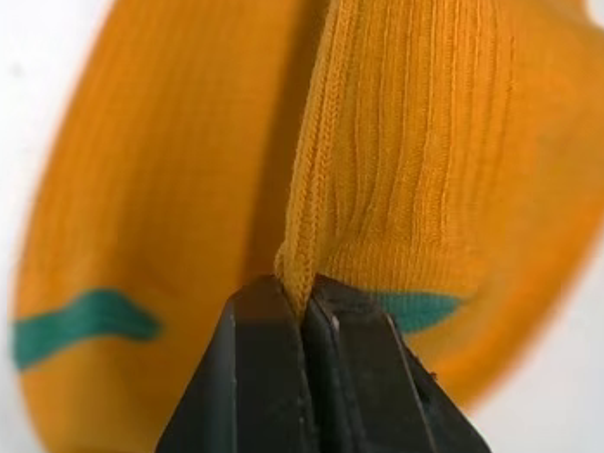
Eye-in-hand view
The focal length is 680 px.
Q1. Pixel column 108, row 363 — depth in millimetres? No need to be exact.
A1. It's about 125 mm away.

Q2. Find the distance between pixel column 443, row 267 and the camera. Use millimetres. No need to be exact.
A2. Roughly 111 mm.

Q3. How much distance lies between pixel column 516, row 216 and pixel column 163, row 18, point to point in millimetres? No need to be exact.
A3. roughly 87 mm

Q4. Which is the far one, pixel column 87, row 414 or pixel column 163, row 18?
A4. The farther one is pixel column 163, row 18.

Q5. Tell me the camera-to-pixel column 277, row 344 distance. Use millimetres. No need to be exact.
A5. It's 74 mm away.

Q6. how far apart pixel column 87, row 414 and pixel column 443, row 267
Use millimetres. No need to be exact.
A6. Approximately 69 mm.

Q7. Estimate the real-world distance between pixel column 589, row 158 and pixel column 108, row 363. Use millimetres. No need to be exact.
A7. About 95 mm apart.

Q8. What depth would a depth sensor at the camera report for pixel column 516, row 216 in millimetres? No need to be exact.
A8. I'd say 119 mm.

